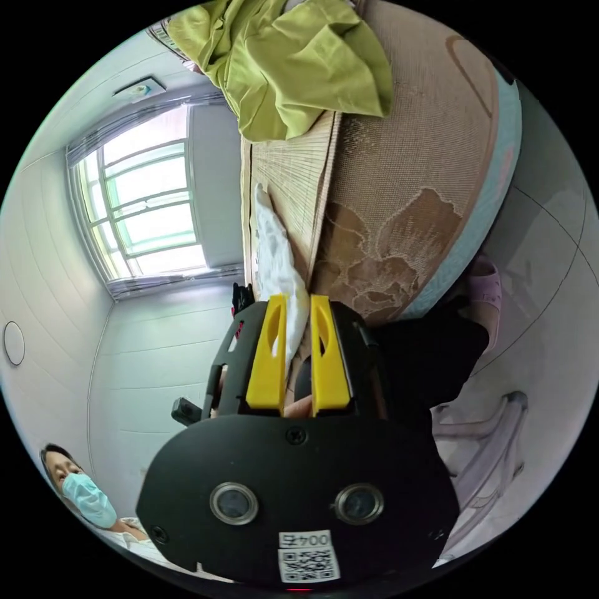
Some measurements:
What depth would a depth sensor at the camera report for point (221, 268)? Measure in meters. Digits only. 3.18
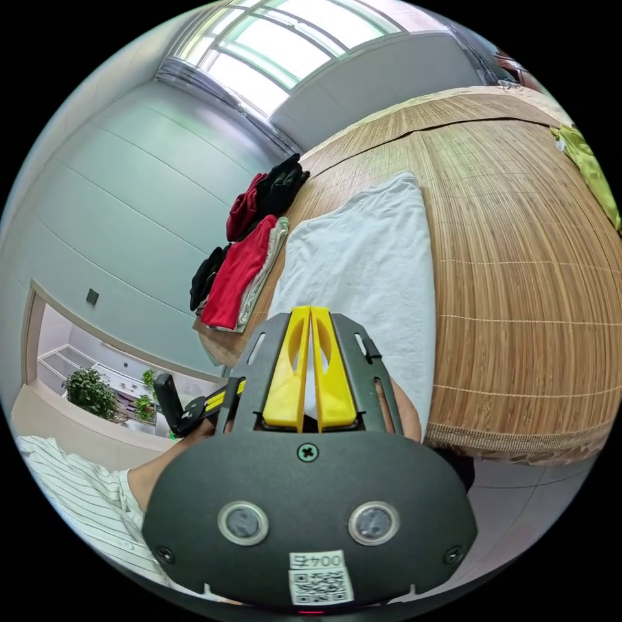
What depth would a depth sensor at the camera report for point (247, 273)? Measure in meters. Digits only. 0.61
